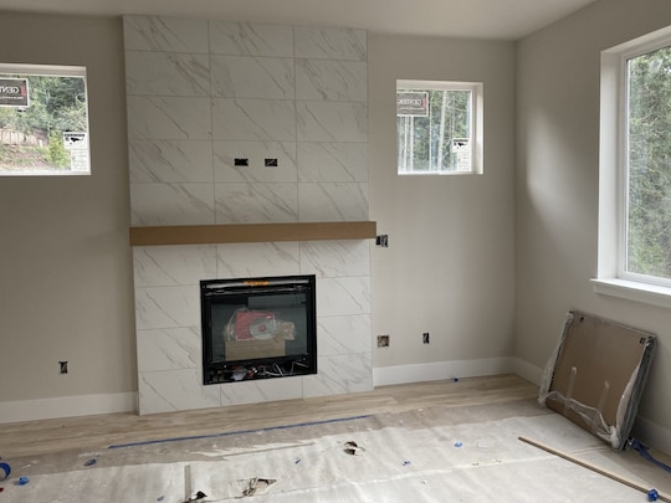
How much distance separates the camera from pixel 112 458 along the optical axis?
132 inches

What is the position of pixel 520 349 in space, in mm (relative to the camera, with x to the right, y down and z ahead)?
(1577, 838, 4766)

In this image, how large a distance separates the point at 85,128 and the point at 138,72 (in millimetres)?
570

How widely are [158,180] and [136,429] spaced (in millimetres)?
1708

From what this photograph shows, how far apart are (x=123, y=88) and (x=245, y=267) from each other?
60.3 inches

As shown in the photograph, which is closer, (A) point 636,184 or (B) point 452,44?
(A) point 636,184

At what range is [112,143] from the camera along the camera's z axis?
4056mm

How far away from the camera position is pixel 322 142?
4.30 meters

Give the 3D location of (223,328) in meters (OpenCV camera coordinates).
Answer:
(-0.84, 0.58, 4.26)

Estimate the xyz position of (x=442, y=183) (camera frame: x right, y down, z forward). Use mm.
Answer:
(885, -562, 4606)

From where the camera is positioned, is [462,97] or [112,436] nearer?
[112,436]

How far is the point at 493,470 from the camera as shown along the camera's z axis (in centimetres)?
305

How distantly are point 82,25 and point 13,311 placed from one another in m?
2.03

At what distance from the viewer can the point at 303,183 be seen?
4.29 metres

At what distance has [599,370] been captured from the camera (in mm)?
3540

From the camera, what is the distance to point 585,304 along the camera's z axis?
12.7 feet

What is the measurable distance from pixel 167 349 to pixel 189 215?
985 millimetres

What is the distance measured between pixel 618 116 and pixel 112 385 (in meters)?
3.99

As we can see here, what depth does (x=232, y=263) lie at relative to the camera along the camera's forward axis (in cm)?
421

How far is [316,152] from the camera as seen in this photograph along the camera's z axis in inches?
169
